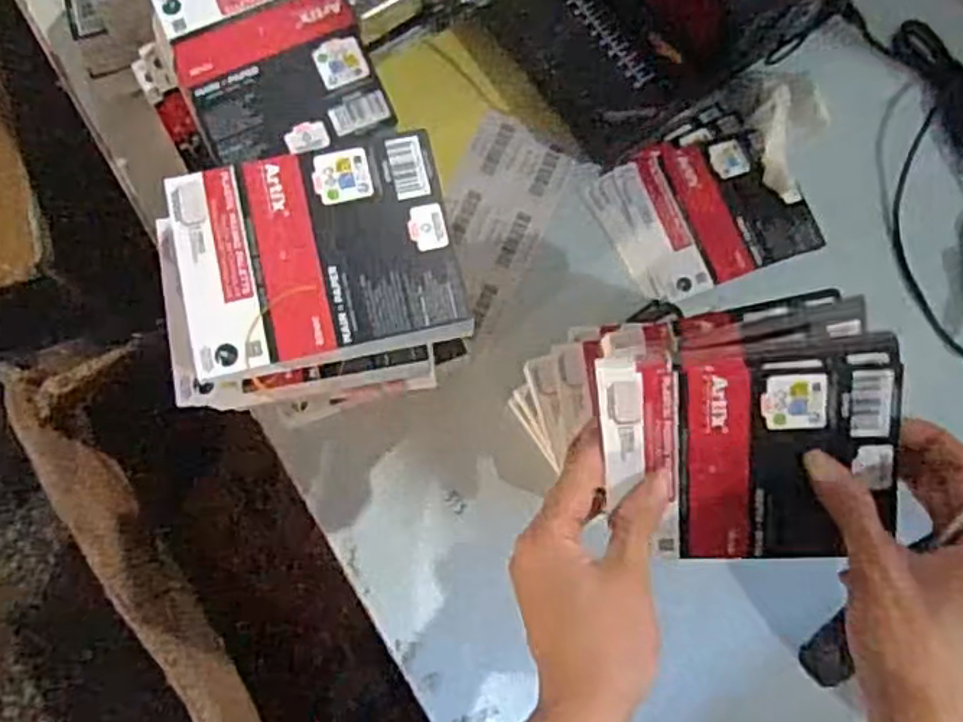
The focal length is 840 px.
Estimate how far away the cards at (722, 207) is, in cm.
61.6
